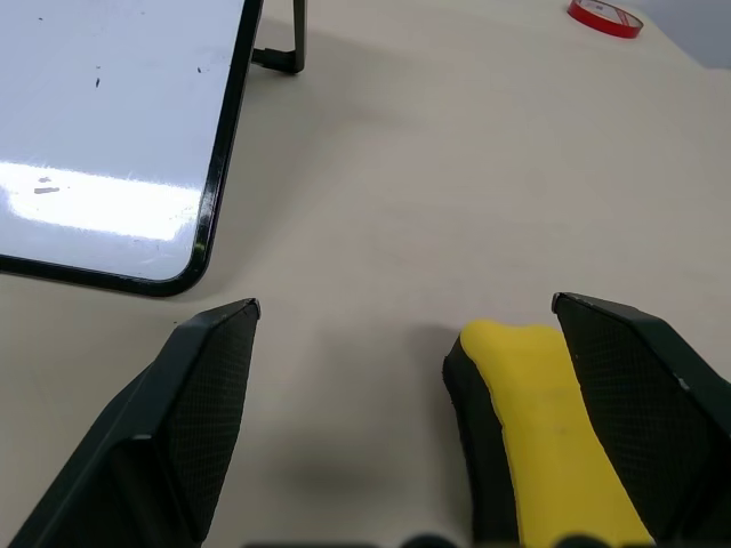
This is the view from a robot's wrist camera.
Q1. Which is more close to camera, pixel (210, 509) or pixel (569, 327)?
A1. Pixel (210, 509)

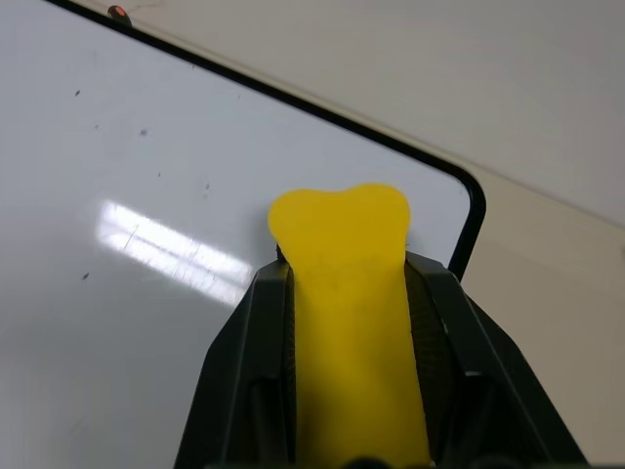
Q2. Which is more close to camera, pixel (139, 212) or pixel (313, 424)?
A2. Pixel (313, 424)

